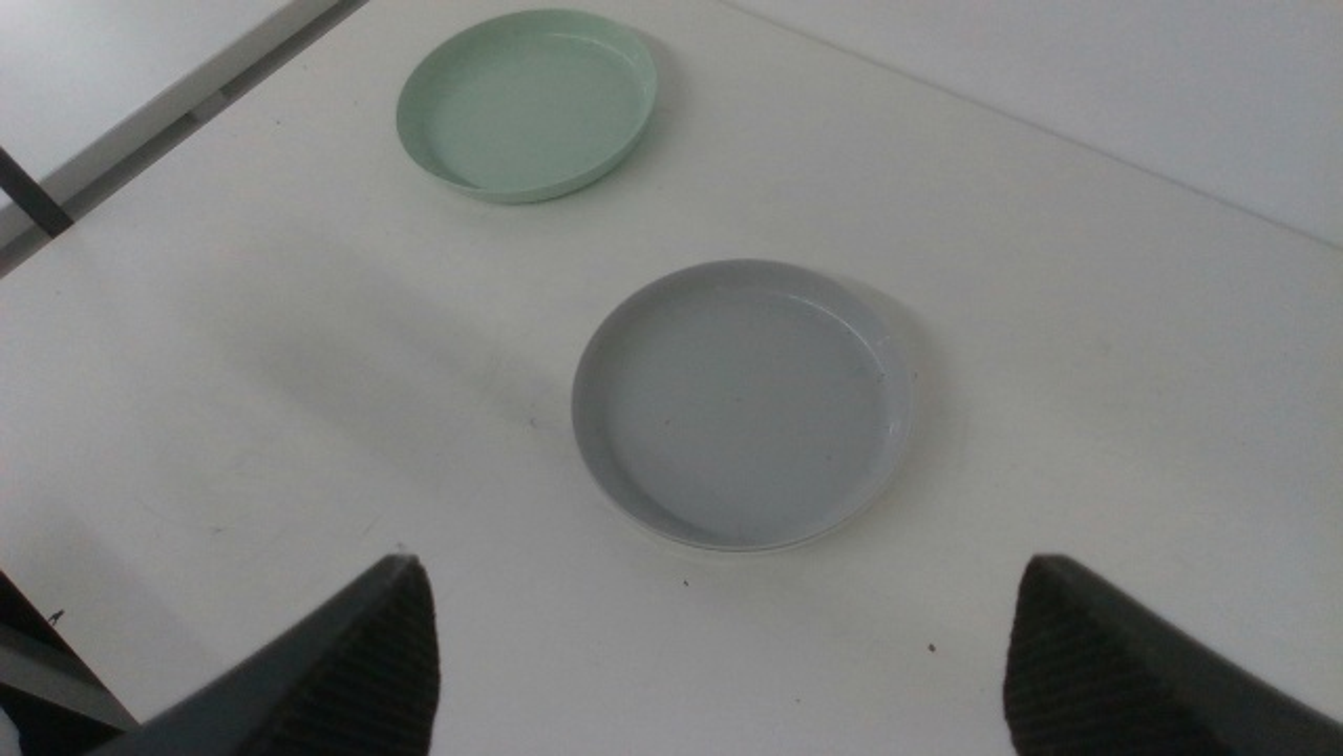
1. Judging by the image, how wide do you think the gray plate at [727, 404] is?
roughly 7.3 inches
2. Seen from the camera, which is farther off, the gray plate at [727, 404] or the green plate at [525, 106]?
the green plate
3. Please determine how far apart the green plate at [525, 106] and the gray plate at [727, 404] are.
roughly 11.7 inches
